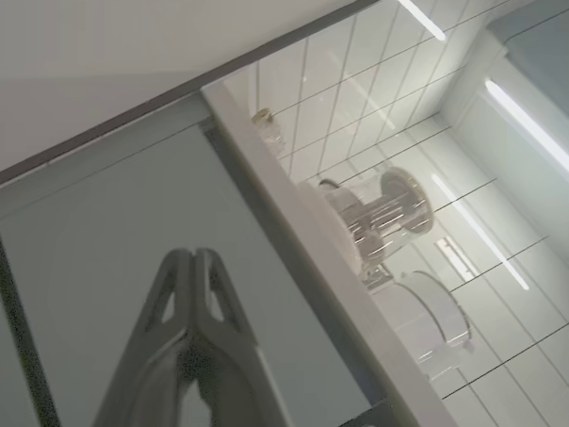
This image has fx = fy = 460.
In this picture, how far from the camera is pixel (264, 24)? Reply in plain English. From the viewpoint of this photo, pixel (264, 24) is 76.0 cm away.
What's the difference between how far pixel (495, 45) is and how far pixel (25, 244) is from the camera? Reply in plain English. Measured from the camera, pixel (495, 45) sits behind pixel (25, 244) by 50.7 cm.
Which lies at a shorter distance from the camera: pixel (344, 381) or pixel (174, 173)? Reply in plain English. Between pixel (174, 173) and pixel (344, 381), the nearer to the camera turns out to be pixel (344, 381).
